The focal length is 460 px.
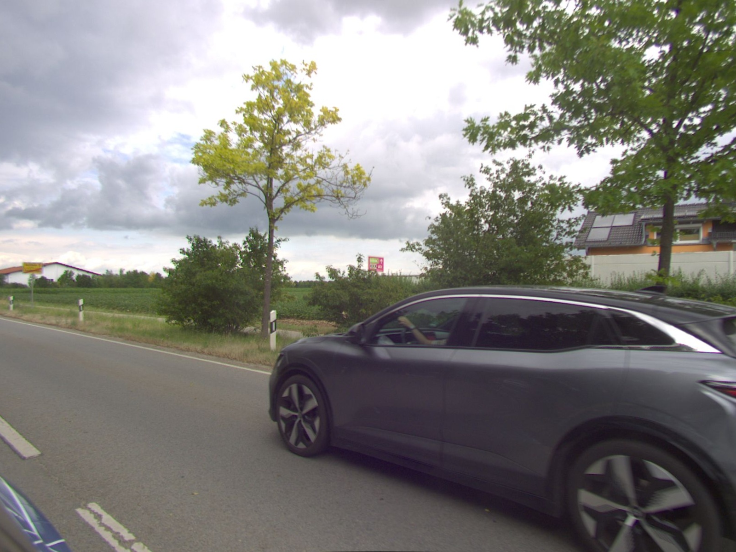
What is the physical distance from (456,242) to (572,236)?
2.18 meters

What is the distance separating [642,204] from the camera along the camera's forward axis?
6.60 m

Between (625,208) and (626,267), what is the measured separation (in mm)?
5657

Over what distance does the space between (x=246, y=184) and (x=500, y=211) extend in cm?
639

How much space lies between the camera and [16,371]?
8.48 meters

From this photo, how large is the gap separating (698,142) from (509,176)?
3341mm

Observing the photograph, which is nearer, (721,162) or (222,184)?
(721,162)

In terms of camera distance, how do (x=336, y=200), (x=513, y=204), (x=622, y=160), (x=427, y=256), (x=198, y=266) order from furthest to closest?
(x=198, y=266), (x=336, y=200), (x=427, y=256), (x=513, y=204), (x=622, y=160)

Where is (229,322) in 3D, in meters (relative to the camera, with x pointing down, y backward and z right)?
(1.31, -13.50, -4.03)

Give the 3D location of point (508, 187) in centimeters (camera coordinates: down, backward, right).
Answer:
(-164, -866, 267)

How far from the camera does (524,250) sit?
6883 mm

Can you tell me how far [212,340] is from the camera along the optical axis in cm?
1249

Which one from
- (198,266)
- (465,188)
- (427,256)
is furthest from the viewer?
(198,266)

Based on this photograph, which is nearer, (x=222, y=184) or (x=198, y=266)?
(x=222, y=184)

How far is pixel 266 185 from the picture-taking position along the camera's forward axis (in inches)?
465

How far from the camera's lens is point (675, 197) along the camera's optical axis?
6.05m

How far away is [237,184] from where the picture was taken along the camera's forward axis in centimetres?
1170

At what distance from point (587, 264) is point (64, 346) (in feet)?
42.3

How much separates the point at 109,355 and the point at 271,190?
545cm

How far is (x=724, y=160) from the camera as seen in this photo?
16.5 feet

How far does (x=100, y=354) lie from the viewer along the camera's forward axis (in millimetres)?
10808

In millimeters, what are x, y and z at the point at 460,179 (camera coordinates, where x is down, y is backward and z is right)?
(-1860, -9038, 1829)
